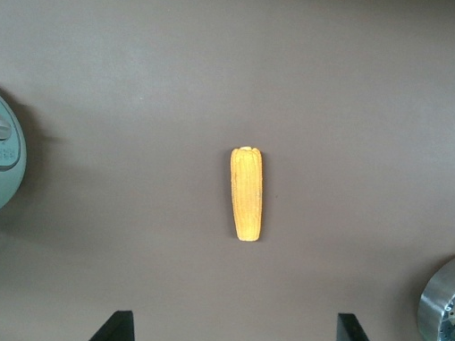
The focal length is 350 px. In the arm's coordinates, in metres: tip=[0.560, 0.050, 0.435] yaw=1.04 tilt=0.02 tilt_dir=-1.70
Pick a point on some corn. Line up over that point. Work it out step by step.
Corn: at (246, 175)
Where the gripper would land: (257, 201)
Gap right in the picture ≈ -0.016 m
Gap up in the picture ≈ 0.043 m
Picture right, in the arm's axes = (cos(yaw), sin(yaw)) = (cos(1.04), sin(1.04)) = (0.506, 0.862)
Picture up, in the arm's axes = (-sin(yaw), cos(yaw)) = (-0.862, 0.506)
Move = gap right × picture right + gap up × picture up = -0.016 × (0.506, 0.862) + 0.043 × (-0.862, 0.506) = (-0.045, 0.008) m
Goal = tip + move = (0.560, 0.050) + (-0.045, 0.008) = (0.515, 0.058) m
Length of the move = √((-0.045)² + 0.008²) = 0.046 m
Lined up already (within 0.02 m)? 0.046 ≥ 0.02, so no
